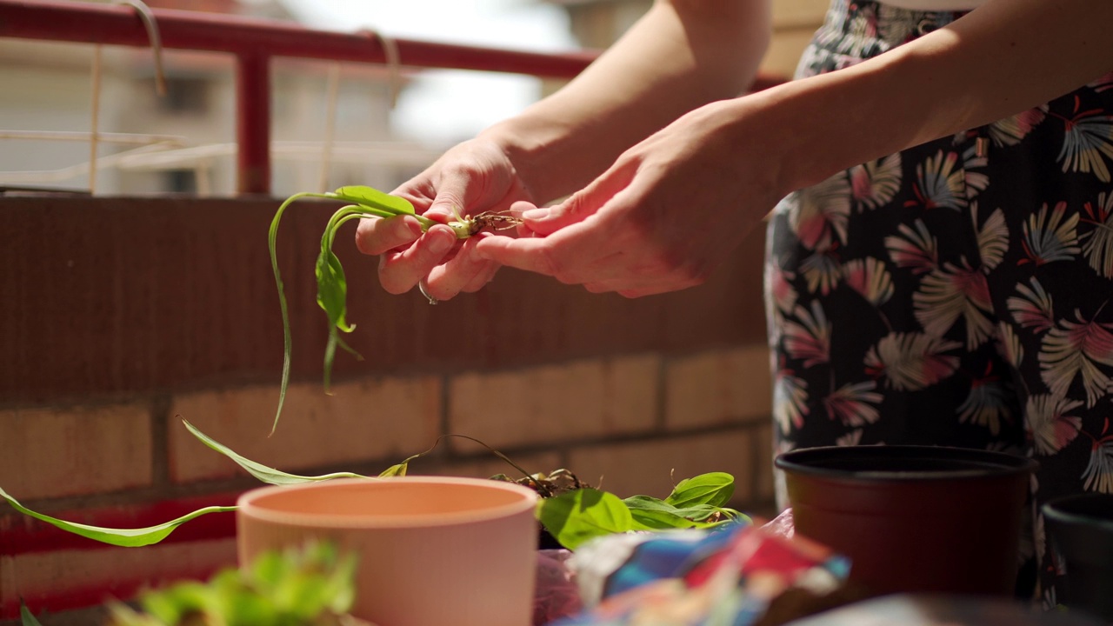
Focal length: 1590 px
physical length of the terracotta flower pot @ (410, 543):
0.138 m
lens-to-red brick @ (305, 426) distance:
1.587 m
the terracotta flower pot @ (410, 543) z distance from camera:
0.722 m
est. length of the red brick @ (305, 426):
0.269 m
